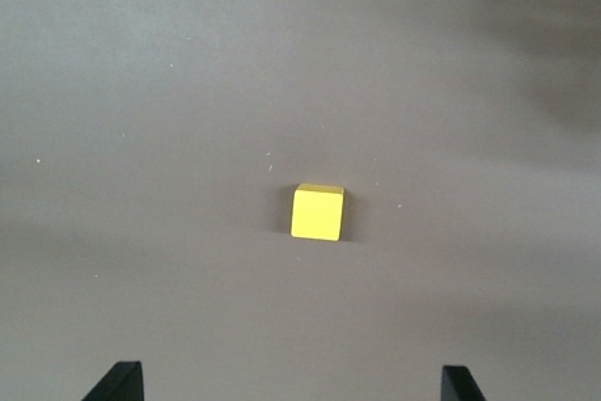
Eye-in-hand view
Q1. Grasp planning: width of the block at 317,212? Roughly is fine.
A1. 5 cm

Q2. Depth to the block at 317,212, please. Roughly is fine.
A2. 52 cm

